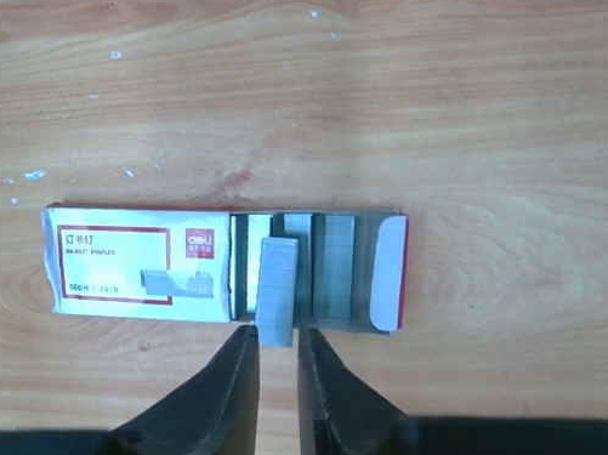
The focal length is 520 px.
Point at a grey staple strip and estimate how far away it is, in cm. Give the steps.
Position in the image: (277, 278)
Edge pixels: (272, 345), (279, 238)
Apparent span = sqrt((279 - 272)^2 + (345 - 238)^2) = 107 px
Real span ≈ 3.4 cm
Depth = focal length * real span / apparent span = 520 * 3.4 / 107 = 16.5 cm
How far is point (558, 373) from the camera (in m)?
0.175
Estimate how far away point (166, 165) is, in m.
0.184
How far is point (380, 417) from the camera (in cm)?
8.3
